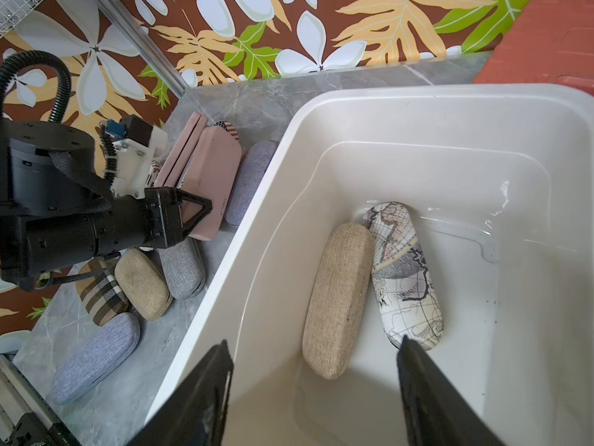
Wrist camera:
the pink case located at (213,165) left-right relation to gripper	Left.
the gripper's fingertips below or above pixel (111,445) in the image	Above.
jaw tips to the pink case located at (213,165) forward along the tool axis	33.9 centimeters.
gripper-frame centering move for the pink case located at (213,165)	Left 14.8 centimeters; down 4.5 centimeters.
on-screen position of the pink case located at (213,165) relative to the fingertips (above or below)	Above.
